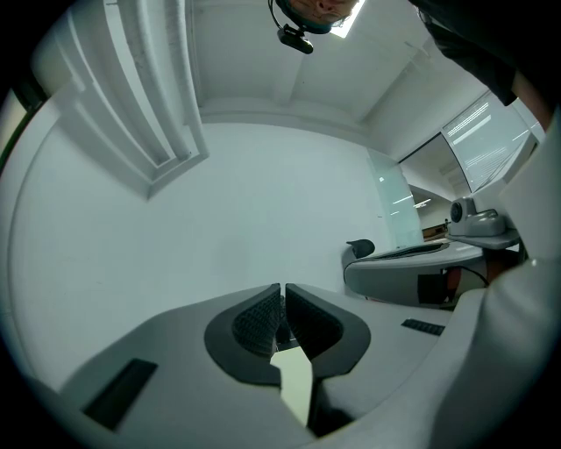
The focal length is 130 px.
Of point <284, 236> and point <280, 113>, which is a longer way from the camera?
point <280, 113>
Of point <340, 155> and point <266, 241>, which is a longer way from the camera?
point <340, 155>
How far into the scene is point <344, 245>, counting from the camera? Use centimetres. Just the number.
115.5
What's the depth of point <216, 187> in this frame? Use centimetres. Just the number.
102.5
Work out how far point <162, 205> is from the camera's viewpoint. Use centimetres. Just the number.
86.9
